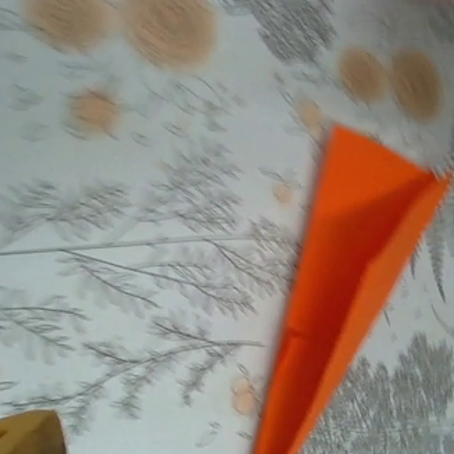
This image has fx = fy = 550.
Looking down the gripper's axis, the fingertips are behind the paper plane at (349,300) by 14.9 cm.
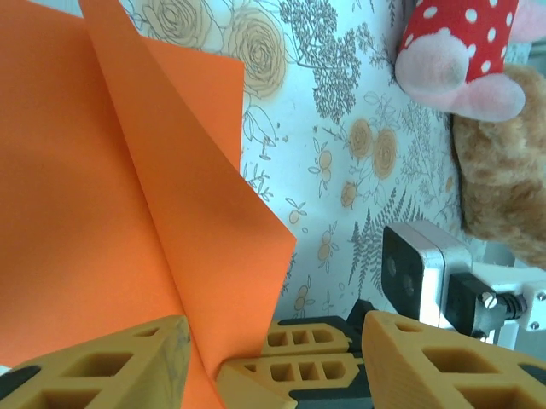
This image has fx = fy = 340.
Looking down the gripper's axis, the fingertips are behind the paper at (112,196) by 3.7 cm.
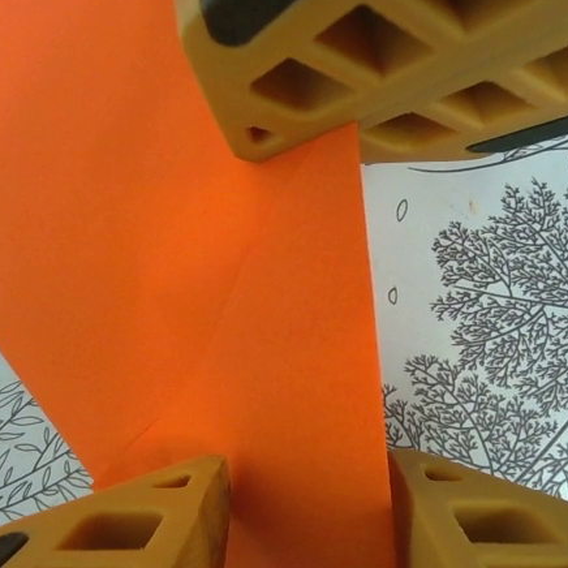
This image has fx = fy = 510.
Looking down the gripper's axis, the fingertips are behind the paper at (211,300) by 2.0 cm.
